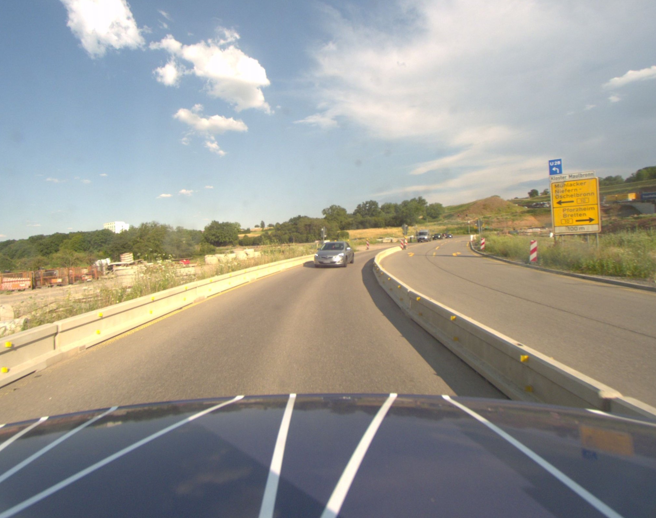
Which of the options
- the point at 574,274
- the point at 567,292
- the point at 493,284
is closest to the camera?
the point at 567,292

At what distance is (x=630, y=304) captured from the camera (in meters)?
8.08

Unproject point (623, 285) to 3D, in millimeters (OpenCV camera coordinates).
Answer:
(8835, 772, 10287)

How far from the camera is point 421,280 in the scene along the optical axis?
479 inches

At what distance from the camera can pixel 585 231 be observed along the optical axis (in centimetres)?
1826

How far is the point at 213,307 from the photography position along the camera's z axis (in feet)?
24.3

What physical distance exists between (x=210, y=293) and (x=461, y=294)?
7346 millimetres

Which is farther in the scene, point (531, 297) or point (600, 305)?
point (531, 297)

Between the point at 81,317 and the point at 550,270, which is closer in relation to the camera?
the point at 81,317

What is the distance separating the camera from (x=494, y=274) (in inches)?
552

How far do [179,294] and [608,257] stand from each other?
1656cm

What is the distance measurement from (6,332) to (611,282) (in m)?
16.3

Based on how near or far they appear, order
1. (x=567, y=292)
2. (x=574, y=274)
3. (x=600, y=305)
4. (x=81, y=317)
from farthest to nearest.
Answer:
(x=574, y=274), (x=567, y=292), (x=600, y=305), (x=81, y=317)

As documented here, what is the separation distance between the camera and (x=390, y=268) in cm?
1669

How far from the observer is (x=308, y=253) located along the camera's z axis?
22615 mm

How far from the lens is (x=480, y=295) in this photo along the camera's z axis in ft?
30.3

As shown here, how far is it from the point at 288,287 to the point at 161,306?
5.02 meters

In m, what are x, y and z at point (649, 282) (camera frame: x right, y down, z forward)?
(8.57, 0.62, 9.24)

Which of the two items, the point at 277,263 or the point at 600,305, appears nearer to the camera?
the point at 600,305

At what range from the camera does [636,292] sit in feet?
31.4

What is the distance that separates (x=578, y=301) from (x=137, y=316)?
10.4 m

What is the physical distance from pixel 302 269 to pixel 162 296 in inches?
385

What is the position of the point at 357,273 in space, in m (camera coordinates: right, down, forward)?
(1.25, 0.67, 14.69)
